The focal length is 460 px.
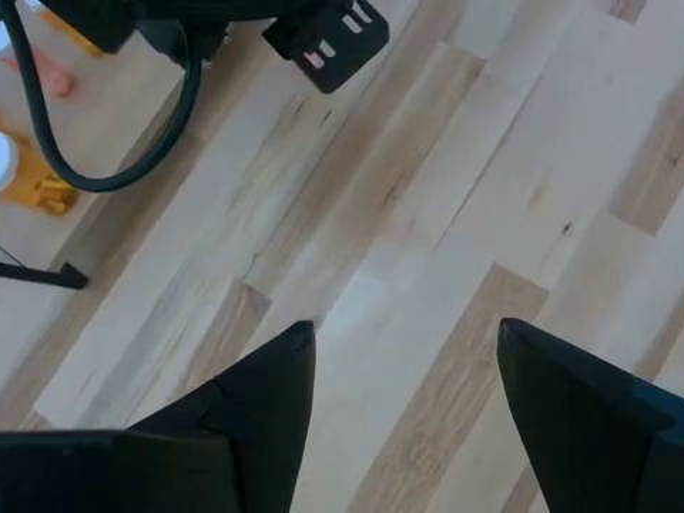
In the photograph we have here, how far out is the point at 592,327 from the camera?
32.3 cm

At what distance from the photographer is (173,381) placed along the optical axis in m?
0.38

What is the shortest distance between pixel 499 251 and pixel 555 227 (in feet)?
0.15

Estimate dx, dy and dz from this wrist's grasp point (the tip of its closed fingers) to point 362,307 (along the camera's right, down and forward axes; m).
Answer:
(0.001, 0.019, 0.252)

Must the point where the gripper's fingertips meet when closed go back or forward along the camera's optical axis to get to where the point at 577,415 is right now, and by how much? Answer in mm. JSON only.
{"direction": "back", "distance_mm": 37}

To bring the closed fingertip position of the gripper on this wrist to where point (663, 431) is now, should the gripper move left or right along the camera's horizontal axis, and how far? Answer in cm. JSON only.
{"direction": "right", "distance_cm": 2.5}

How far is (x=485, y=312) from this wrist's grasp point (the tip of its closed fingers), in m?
0.25

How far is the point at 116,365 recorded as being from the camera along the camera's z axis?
39.3cm

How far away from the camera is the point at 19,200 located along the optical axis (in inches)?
13.62

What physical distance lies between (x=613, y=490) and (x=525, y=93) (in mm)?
367

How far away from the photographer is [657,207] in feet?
1.08

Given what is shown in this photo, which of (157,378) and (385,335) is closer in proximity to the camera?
(385,335)

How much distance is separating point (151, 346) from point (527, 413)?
36.1 cm

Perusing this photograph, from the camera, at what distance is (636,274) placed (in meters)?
0.32

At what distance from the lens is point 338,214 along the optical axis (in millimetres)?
381

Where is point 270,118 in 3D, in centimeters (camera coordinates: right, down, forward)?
(-6.3, -12.2, 41.2)

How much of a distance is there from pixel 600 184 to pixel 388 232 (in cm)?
16.7

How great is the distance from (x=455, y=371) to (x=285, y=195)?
19.7cm

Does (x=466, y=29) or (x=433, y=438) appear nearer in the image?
(x=433, y=438)

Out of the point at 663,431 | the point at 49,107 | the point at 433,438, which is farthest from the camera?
the point at 49,107

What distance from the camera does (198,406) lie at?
66 mm

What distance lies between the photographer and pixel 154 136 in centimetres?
40.4

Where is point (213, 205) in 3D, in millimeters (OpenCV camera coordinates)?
(-111, -44, 406)

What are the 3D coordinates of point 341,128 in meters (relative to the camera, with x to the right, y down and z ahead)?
(0.000, -0.109, 0.397)

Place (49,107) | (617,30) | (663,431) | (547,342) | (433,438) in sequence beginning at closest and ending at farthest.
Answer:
(663,431)
(547,342)
(433,438)
(617,30)
(49,107)

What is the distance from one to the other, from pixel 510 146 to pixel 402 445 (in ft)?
0.81

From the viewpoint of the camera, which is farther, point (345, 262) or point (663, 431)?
point (345, 262)
